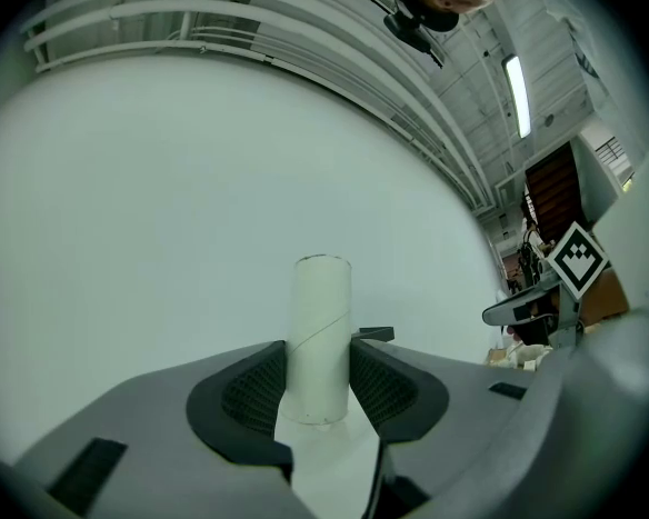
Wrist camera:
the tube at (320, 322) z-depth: 10.7 cm
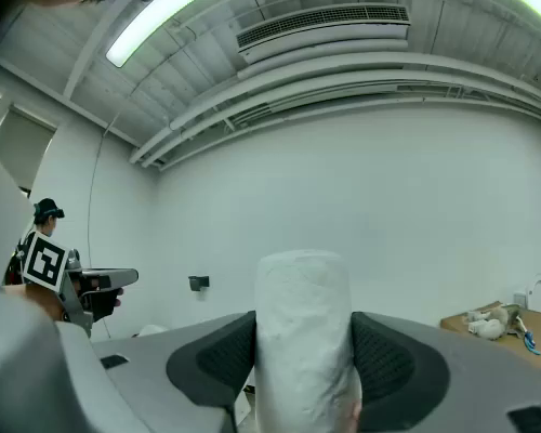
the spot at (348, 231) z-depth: 110.3 cm
